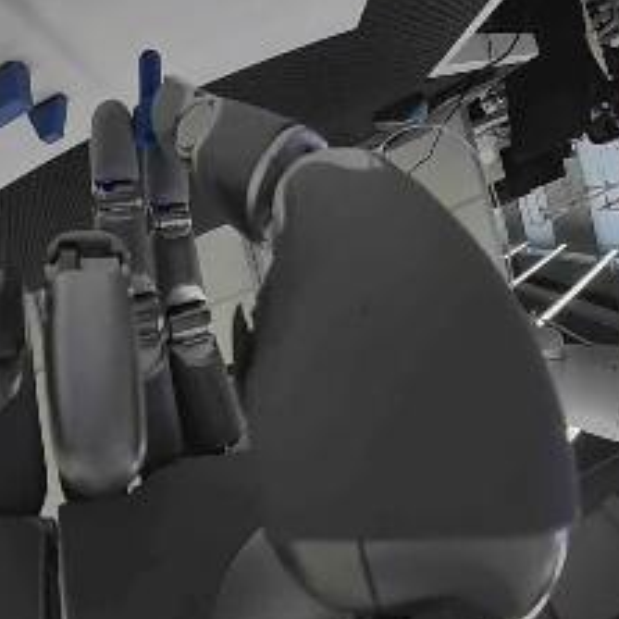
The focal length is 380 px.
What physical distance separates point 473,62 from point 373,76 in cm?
24.0

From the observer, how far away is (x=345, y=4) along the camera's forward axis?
0.205 meters

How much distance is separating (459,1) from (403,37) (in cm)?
6.0

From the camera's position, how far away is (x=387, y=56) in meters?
0.337

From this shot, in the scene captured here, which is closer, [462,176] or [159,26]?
[159,26]

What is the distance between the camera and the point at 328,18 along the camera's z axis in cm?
21.4

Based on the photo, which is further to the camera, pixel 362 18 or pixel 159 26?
pixel 362 18

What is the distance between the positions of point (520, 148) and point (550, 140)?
0.368ft

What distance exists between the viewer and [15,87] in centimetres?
10.9

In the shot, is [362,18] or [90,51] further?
[362,18]

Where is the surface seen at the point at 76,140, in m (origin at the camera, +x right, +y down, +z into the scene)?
(-0.164, -0.093, 0.214)

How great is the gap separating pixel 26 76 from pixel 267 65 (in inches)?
7.01

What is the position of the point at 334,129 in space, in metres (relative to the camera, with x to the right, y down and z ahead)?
(0.043, -0.223, 0.549)

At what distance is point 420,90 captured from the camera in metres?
0.526

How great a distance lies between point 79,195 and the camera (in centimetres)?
32.8

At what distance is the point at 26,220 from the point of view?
12.34 inches

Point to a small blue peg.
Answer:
[148, 79]

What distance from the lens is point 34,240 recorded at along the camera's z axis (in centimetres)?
38.7
